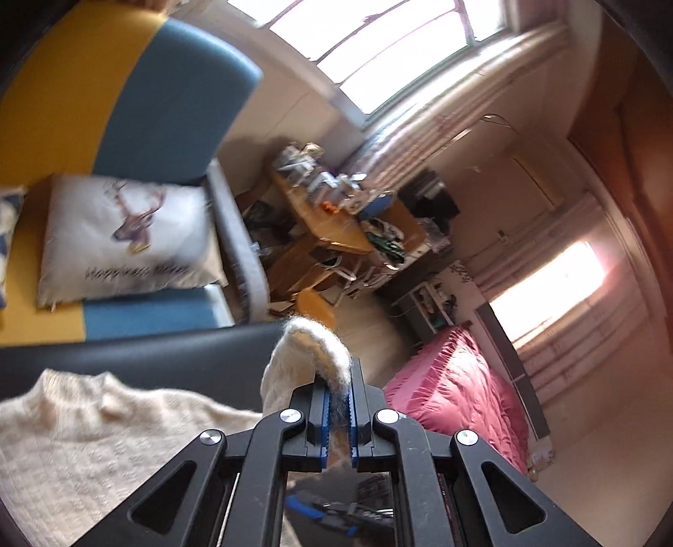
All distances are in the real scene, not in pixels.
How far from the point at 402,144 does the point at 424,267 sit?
1.587 metres

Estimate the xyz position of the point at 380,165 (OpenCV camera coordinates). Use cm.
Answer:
(23.1, -68.1, 123.0)

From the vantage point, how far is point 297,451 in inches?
2.63

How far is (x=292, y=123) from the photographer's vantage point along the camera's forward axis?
96.2cm

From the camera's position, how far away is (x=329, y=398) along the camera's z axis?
9.5 centimetres

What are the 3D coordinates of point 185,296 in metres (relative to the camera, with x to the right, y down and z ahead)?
(-0.403, 0.005, 0.608)

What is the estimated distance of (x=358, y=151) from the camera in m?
1.296

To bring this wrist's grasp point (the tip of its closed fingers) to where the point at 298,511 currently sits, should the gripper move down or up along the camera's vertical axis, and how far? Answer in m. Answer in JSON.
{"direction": "down", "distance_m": 0.283}

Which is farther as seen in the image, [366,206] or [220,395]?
[366,206]

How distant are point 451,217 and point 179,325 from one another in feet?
7.759

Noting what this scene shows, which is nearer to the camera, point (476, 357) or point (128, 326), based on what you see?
point (128, 326)

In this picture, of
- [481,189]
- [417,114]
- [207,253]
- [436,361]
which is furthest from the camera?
[481,189]

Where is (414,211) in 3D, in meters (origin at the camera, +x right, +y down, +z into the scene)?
(0.702, -0.760, 2.186)

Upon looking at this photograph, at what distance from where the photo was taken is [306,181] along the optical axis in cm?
103.7

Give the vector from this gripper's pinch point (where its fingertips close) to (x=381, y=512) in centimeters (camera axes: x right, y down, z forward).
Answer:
(6.2, 26.0, 12.6)

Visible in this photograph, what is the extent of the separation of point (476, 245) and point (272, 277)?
2197 millimetres

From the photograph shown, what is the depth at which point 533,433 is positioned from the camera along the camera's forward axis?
1.948m

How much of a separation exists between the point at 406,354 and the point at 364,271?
90.2 cm

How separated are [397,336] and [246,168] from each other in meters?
1.816

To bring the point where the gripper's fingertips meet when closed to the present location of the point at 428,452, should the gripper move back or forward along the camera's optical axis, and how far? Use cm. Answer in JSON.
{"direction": "back", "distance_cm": 7.2}

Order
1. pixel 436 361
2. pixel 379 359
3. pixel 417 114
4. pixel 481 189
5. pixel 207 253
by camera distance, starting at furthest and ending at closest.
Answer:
pixel 481 189
pixel 379 359
pixel 436 361
pixel 417 114
pixel 207 253

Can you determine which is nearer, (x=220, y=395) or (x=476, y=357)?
(x=220, y=395)

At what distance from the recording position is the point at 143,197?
1.561 ft

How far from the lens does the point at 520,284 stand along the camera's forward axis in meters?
2.152

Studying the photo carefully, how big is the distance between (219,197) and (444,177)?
2.105 m

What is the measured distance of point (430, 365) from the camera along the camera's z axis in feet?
4.420

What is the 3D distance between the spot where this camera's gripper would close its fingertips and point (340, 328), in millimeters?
1560
